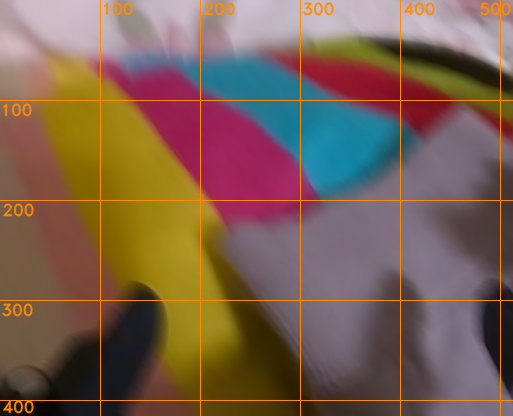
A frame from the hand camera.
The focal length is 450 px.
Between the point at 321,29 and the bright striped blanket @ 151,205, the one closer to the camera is the bright striped blanket @ 151,205.
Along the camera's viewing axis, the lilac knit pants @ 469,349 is 12 cm out.
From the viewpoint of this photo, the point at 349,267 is 14 cm away.
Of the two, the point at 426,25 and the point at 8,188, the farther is the point at 426,25.
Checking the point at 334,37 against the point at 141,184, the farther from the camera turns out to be the point at 334,37.
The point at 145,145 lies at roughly 18 cm from the camera.
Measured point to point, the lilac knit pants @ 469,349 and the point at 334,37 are 39 cm apart.
